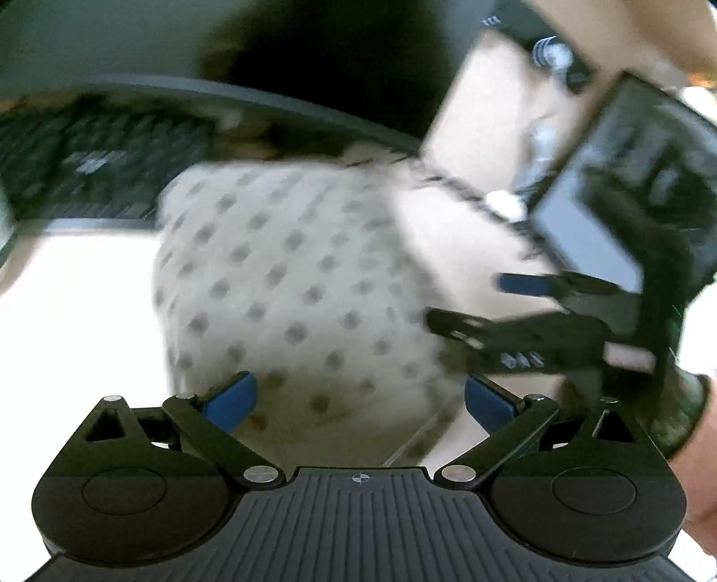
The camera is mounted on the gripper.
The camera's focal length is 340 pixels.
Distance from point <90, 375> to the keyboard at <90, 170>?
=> 0.154 m
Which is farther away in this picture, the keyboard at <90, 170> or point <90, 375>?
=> The keyboard at <90, 170>
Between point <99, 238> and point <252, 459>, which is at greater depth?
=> Point <99, 238>
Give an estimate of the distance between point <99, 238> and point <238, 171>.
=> 0.113 m
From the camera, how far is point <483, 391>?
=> 0.116 m
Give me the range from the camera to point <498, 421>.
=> 0.103 m
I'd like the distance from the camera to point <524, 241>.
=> 0.518 m
